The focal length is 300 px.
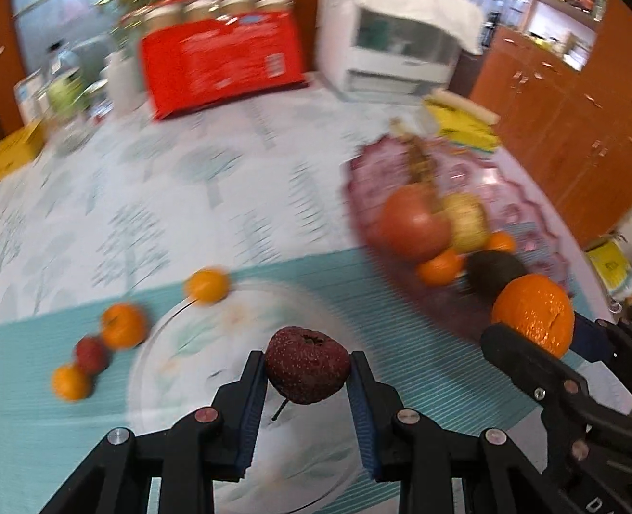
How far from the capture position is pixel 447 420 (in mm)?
209

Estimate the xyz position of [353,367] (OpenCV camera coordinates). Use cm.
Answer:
(1.4, 4.1, 10.5)

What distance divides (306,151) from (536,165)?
1.82m

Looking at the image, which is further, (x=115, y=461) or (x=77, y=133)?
(x=77, y=133)

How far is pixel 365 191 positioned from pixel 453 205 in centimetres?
9.5

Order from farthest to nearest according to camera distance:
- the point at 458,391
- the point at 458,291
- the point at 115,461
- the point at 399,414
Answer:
the point at 458,291, the point at 458,391, the point at 399,414, the point at 115,461

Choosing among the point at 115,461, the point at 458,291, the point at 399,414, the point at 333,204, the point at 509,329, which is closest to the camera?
the point at 115,461

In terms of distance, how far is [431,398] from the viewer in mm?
220

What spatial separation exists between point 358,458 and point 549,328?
0.550 feet

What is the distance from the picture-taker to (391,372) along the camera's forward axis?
23.0cm

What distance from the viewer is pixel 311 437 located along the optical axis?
191 mm

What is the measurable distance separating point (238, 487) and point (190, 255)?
0.21m

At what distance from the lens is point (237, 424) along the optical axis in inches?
2.81

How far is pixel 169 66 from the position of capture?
0.35 m

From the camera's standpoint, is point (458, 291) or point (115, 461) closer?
point (115, 461)

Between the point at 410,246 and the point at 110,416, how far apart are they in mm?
283

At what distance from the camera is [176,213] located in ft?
0.97

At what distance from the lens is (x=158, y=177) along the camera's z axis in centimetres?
32.9

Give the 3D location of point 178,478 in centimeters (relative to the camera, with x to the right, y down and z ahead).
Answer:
(-3.0, 4.8, 4.7)

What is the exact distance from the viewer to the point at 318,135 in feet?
1.37

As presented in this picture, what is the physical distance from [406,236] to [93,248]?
12.35 inches

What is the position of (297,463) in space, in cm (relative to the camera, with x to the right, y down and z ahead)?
(-1.2, 15.0, 17.8)

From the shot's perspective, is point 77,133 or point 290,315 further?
point 77,133
